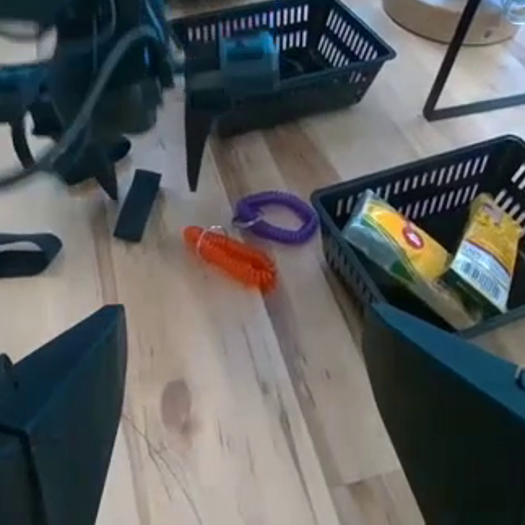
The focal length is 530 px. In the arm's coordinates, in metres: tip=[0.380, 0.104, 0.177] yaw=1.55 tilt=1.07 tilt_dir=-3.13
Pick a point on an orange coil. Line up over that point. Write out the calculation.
Orange coil: pixel (244, 262)
Spot straight below the gripper: below the image
Offset right in the image ≈ 0.003 m
Offset up in the image ≈ 0.151 m
Image right, in the arm's axes = (cos(yaw), sin(yaw)) = (cos(1.55), sin(1.55)) = (0.021, 1.000)
Image up, in the arm's axes = (-sin(yaw), cos(yaw)) = (-1.000, 0.021)
Move = offset right × image right + offset up × image up = 0.003 × (0.021, 1.000) + 0.151 × (-1.000, 0.021) = (-0.151, 0.006) m
Target = tip + move = (0.380, 0.104) + (-0.151, 0.006) = (0.229, 0.110) m
Distance to move = √((-0.151)² + 0.006²) = 0.151 m
Already lined up (within 0.02 m)? 0.151 ≥ 0.02, so no
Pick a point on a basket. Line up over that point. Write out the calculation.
Basket: pixel (334, 86)
Spot straight below the gripper: below the image
Offset right in the image ≈ 0.080 m
Offset up in the image ≈ 0.299 m
Image right, in the arm's axes = (cos(yaw), sin(yaw)) = (cos(1.55), sin(1.55)) = (0.021, 1.000)
Image up, in the arm's axes = (-sin(yaw), cos(yaw)) = (-1.000, 0.021)
Move = offset right × image right + offset up × image up = 0.080 × (0.021, 1.000) + 0.299 × (-1.000, 0.021) = (-0.297, 0.086) m
Target = tip + move = (0.380, 0.104) + (-0.297, 0.086) = (0.083, 0.190) m
Distance to move = √((-0.297)² + 0.086²) = 0.309 m
Already lined up (within 0.02 m)? 0.309 ≥ 0.02, so no
